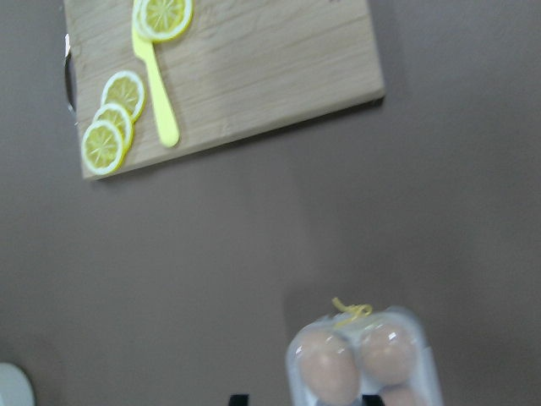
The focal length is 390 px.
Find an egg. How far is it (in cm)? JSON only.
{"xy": [325, 359], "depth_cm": 28.3}
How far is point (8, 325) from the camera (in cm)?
49.8
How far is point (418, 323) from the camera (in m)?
0.316
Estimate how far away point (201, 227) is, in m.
0.395
